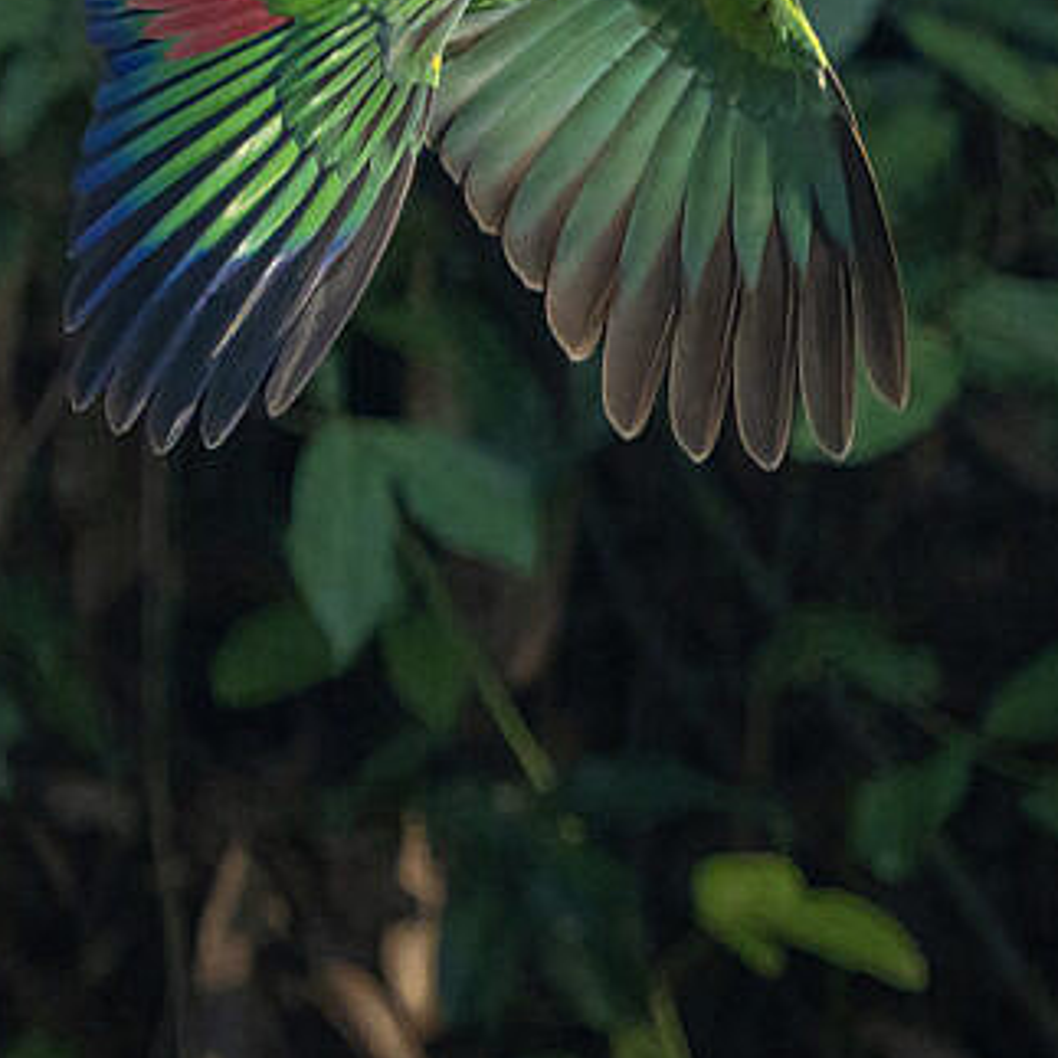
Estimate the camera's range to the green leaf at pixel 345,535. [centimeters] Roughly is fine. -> 172 centimeters.
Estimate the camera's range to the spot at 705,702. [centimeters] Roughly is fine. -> 215 centimeters.
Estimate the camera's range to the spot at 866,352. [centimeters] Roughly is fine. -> 105 centimeters.
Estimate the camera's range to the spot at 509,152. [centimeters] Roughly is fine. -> 108 centimeters.
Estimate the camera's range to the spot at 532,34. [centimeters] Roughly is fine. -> 111 centimeters.
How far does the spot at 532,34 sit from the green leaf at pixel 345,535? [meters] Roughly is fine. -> 0.63 meters.
